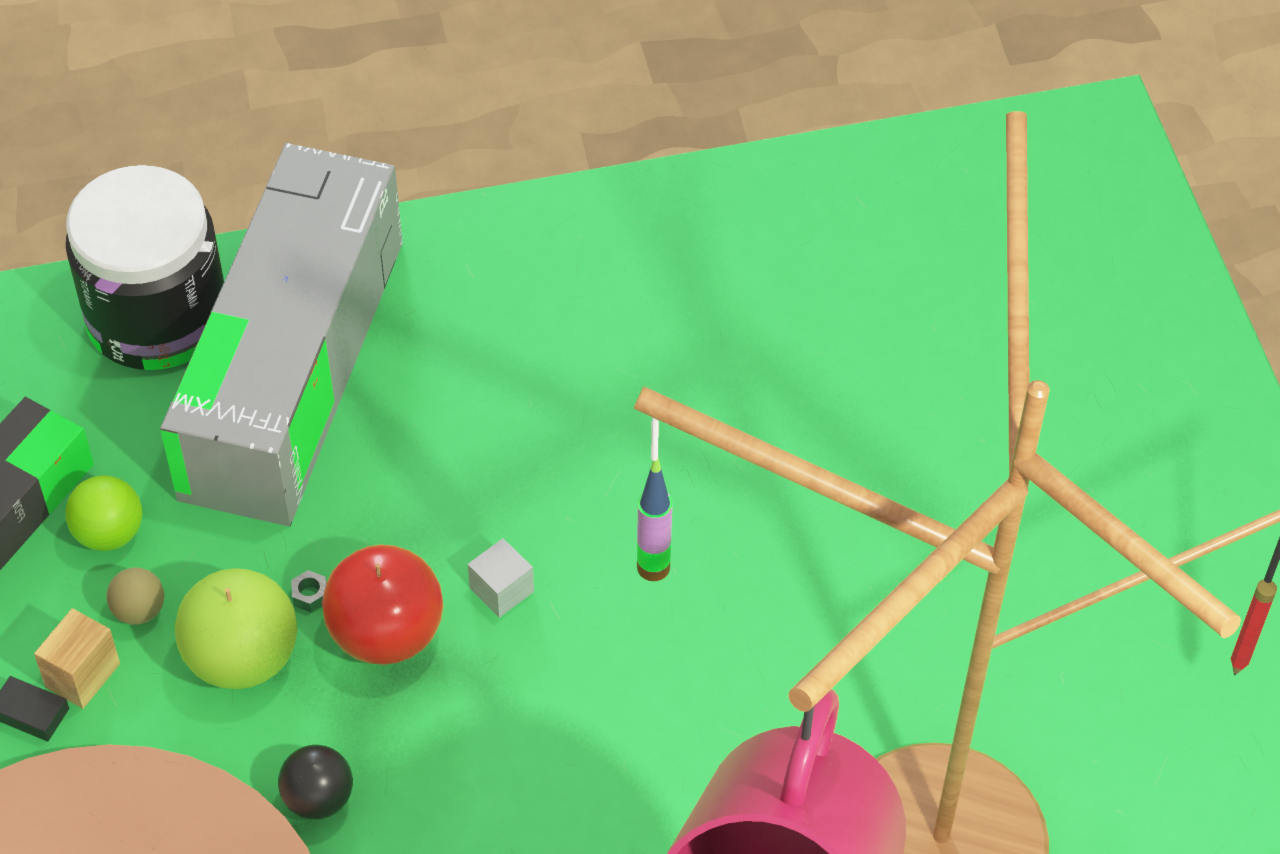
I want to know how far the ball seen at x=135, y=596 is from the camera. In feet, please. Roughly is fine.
5
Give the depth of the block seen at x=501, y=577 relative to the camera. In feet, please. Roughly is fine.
5
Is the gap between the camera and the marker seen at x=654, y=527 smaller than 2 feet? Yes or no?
No.
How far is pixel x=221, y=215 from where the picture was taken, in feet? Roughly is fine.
9
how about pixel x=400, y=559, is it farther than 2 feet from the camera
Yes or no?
Yes.
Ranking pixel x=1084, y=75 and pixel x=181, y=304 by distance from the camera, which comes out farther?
pixel x=1084, y=75
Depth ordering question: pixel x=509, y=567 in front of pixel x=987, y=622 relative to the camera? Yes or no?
No.
